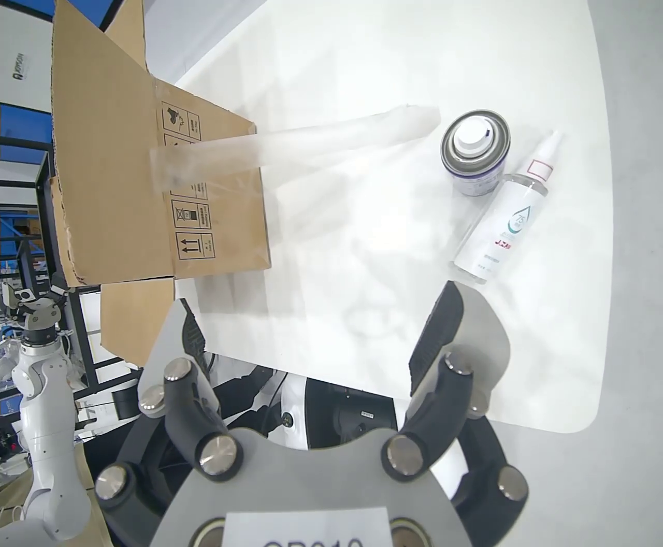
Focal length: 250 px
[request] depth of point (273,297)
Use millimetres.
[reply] about 436 millimetres
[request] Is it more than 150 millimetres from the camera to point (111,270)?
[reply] yes
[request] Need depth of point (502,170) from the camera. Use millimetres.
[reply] about 213 millimetres
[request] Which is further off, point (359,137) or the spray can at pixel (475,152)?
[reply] point (359,137)
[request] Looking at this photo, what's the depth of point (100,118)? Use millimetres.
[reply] about 188 millimetres
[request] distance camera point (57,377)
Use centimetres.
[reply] about 54.0 centimetres
